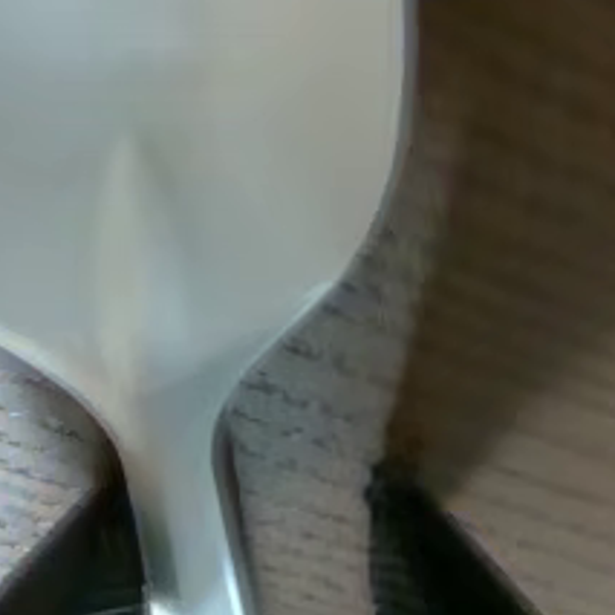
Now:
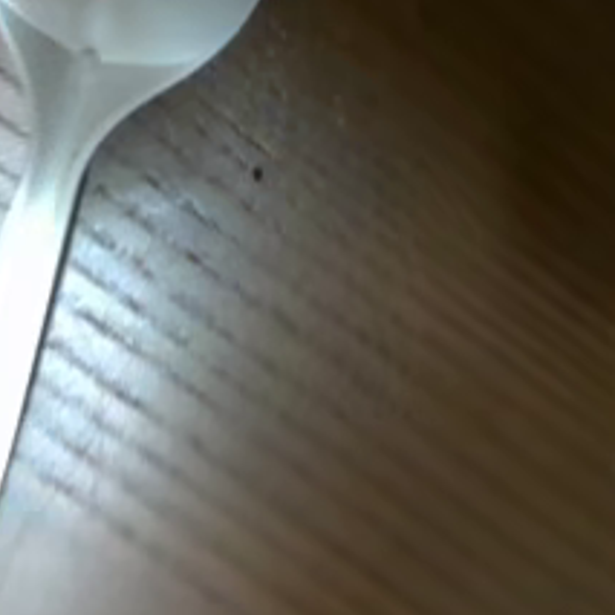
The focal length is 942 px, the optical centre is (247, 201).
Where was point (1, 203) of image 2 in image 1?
out of view
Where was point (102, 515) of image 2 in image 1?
out of view
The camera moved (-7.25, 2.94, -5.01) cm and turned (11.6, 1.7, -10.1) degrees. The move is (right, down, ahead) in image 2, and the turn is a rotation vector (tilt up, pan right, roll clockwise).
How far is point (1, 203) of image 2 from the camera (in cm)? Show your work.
In image 1: out of view, so can't triangulate
Depth by eye ≈ 13.3 cm
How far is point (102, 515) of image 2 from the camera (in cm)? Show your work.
In image 1: out of view, so can't triangulate
Depth by eye ≈ 15.5 cm
